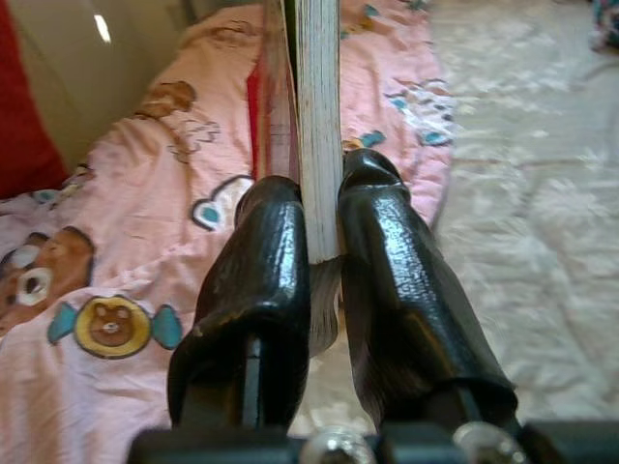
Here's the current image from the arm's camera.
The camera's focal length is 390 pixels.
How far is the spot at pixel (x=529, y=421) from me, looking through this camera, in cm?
5.9 cm, roughly.
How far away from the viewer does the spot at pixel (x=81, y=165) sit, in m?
Roughly 0.731 m.
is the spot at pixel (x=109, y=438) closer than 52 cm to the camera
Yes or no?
yes
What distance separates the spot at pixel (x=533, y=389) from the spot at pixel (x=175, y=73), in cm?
That's roughly 93.4 cm.
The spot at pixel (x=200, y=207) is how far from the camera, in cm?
That's 57.0 cm.
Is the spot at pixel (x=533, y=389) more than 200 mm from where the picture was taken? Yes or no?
yes
